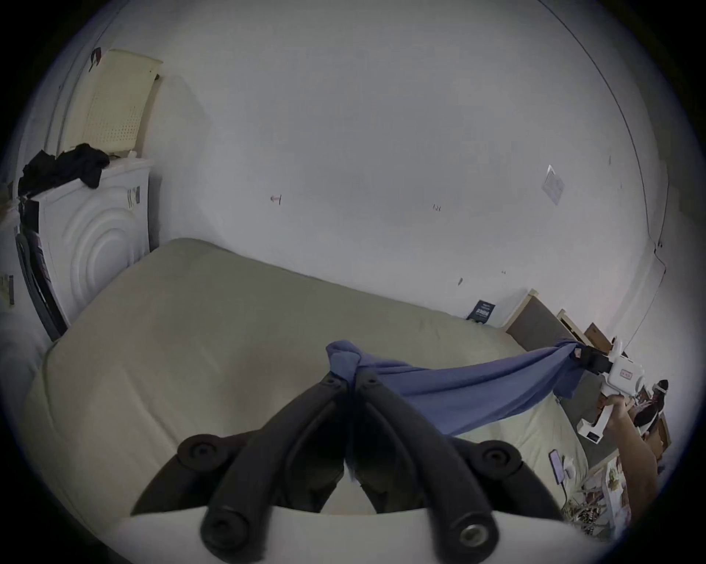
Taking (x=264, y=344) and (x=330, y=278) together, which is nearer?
(x=264, y=344)

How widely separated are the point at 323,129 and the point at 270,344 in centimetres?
74.8

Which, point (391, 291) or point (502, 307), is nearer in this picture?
point (391, 291)

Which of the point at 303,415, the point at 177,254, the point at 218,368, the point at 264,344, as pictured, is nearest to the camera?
the point at 303,415

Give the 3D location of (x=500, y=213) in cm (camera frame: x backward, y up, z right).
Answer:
(-83.2, 34.5, 72.7)

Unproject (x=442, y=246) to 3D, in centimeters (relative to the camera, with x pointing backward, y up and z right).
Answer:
(-90.7, 16.8, 41.6)

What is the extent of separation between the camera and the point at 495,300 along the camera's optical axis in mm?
1111

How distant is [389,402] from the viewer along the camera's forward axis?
0.074 m

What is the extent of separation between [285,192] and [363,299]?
1.771 ft

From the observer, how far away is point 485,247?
92.1cm

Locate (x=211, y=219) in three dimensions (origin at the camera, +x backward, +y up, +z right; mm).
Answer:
(-753, 279, -621)

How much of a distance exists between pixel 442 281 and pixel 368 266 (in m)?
0.400

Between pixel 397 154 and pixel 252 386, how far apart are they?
0.877 metres

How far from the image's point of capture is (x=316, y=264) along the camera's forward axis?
90.1cm

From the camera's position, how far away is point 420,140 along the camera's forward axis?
66.8 cm

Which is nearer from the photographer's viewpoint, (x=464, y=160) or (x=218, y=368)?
(x=218, y=368)

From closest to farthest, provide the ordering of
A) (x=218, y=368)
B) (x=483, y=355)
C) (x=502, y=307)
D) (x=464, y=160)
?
1. (x=218, y=368)
2. (x=464, y=160)
3. (x=483, y=355)
4. (x=502, y=307)

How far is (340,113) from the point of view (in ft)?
1.974

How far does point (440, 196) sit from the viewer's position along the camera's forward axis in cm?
78.9

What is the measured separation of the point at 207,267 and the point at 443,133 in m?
1.050

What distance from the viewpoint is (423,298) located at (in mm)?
1042

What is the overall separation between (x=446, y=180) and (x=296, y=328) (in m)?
0.812

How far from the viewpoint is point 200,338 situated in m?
0.410
